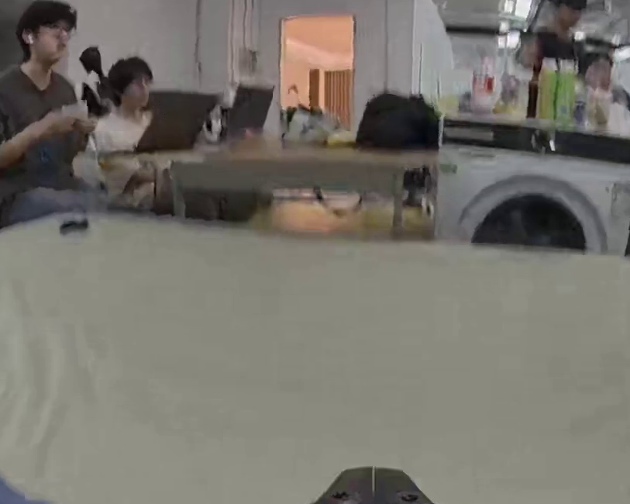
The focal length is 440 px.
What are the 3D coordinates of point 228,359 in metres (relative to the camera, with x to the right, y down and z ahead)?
(-0.092, 0.111, 0.449)

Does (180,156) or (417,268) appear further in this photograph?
(180,156)

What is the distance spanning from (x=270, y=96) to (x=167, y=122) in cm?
56.1

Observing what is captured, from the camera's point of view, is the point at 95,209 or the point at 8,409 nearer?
the point at 8,409

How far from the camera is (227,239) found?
93.2 cm

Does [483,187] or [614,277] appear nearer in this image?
[614,277]

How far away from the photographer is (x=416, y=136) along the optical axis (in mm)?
1170

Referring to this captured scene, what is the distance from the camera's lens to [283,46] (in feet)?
19.982

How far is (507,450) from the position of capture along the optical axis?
0.981 feet

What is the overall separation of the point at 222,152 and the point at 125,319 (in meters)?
0.697

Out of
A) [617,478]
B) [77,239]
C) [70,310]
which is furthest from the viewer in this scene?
[77,239]

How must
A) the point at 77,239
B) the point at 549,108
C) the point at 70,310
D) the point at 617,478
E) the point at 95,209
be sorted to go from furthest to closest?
the point at 95,209 → the point at 549,108 → the point at 77,239 → the point at 70,310 → the point at 617,478

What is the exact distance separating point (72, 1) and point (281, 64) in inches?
122.60

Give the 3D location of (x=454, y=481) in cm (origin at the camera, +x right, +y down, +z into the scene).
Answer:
(9.6, 16.3, 27.3)

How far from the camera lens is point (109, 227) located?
3.448ft

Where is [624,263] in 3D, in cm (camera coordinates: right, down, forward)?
(65.2, 1.5, 77.9)

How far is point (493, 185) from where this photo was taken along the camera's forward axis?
1156 mm

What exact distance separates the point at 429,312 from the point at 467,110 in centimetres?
92.4

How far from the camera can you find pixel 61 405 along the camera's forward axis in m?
0.358

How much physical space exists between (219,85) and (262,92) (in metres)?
4.739

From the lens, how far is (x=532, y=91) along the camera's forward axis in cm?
120.6

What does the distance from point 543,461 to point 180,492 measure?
0.271 meters

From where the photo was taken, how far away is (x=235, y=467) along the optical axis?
0.298m
